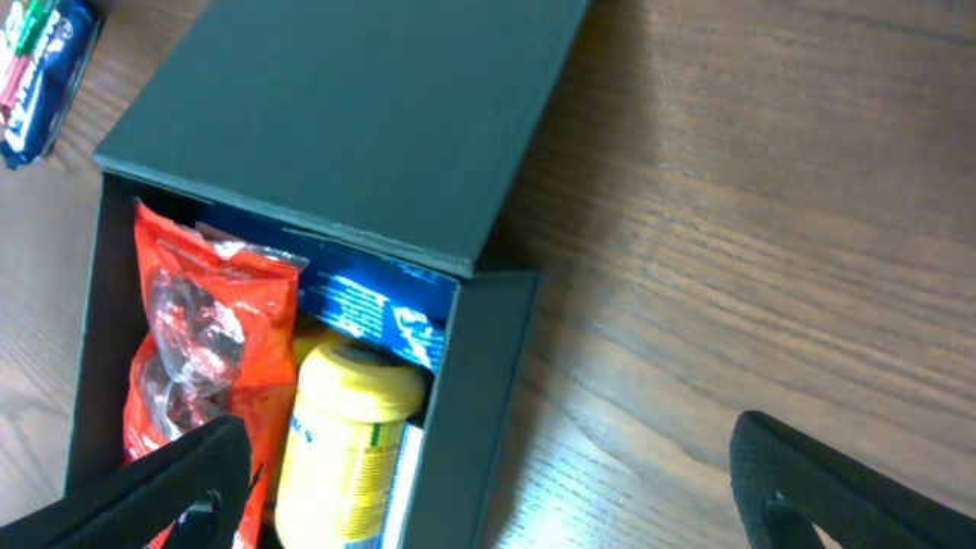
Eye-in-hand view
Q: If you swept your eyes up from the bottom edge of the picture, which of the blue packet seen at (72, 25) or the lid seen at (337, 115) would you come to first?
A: The lid
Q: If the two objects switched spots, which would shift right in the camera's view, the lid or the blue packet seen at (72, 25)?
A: The blue packet
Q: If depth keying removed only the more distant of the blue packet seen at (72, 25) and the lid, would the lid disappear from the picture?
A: No
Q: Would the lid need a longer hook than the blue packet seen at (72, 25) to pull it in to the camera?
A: No
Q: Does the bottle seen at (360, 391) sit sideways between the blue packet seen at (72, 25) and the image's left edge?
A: No
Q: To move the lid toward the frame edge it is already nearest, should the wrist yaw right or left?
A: Right
